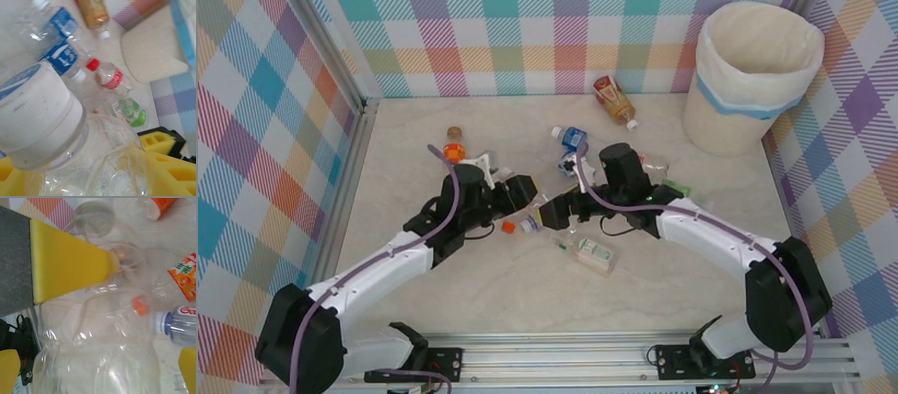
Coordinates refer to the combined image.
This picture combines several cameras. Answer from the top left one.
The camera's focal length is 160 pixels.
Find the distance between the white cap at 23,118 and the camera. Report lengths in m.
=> Looks like 0.050 m.
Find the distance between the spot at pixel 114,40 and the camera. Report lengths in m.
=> Looks like 0.582 m.
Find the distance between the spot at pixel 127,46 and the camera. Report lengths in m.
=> Looks like 0.588 m.
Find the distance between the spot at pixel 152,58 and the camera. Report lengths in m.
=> Looks like 0.545 m.
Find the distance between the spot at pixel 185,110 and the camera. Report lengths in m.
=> Looks like 0.680 m.
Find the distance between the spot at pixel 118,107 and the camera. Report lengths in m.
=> Looks like 0.372 m.
